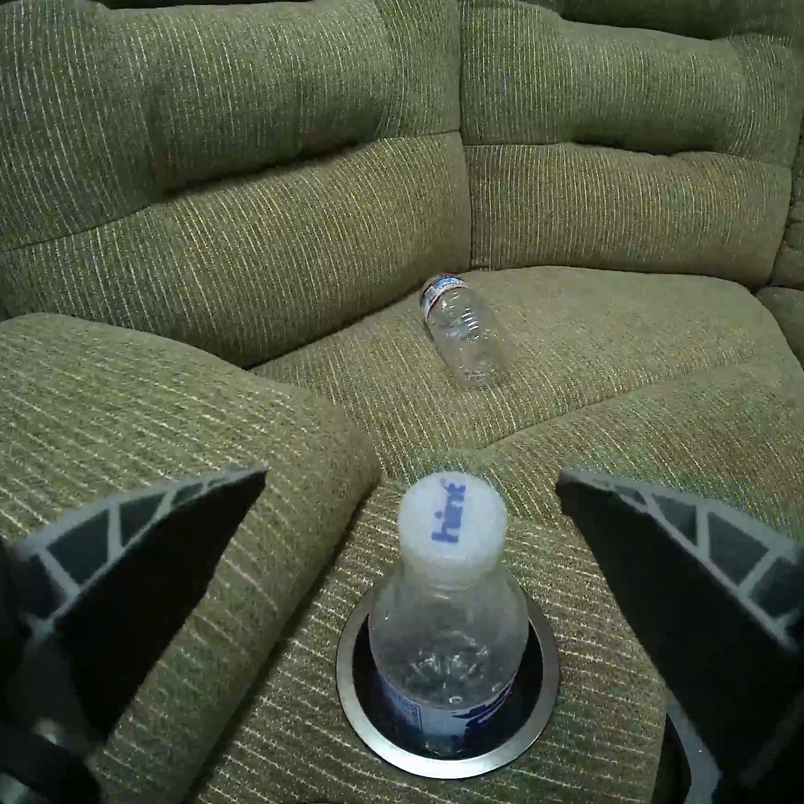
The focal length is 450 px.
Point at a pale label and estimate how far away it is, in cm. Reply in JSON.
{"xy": [444, 287], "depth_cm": 51.0}
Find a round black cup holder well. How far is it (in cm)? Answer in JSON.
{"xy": [446, 760], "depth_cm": 17.0}
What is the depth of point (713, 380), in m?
0.471
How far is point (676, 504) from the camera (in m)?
0.080
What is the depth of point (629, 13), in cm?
65.7
